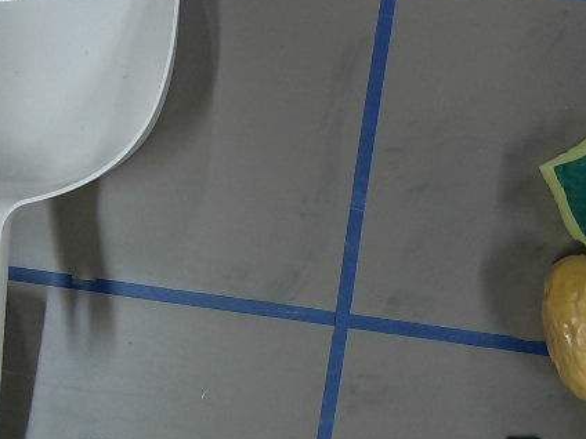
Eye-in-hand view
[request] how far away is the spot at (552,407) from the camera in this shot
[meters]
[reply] 0.443 m.
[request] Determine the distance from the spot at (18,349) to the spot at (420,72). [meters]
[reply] 0.335 m.
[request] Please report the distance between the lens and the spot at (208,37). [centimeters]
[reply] 42.8 cm.
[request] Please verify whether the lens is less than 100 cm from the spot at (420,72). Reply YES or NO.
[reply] YES.
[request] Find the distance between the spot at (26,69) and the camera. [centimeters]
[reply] 42.7 cm.
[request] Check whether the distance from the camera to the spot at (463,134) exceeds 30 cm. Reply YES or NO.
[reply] YES.
